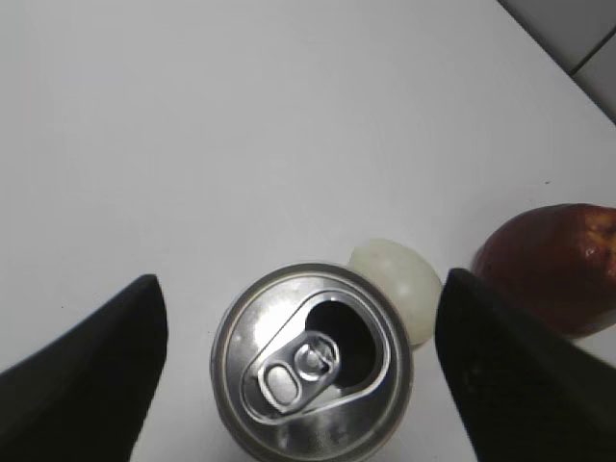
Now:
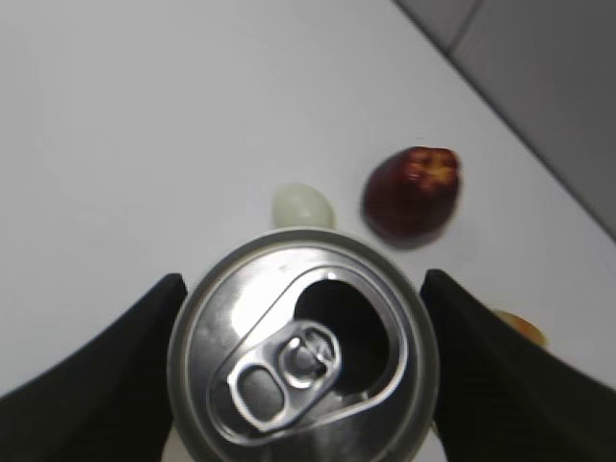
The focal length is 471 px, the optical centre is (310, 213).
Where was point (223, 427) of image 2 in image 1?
moved
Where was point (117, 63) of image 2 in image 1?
[143, 43]
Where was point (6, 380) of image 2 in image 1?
out of view
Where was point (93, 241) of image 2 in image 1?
[84, 295]
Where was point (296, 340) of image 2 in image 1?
moved
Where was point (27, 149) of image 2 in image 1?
[4, 152]
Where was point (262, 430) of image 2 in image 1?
moved
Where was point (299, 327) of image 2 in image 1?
moved
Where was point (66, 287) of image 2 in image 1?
hidden
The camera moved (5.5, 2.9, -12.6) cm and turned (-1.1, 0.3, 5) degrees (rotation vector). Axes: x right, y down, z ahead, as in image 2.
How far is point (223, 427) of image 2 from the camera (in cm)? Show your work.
Same point in image 1: it moved, so can't triangulate
Estimated depth: about 9.2 cm
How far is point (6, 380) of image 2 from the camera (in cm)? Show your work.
Same point in image 1: out of view, so can't triangulate
Estimated depth: about 36.3 cm
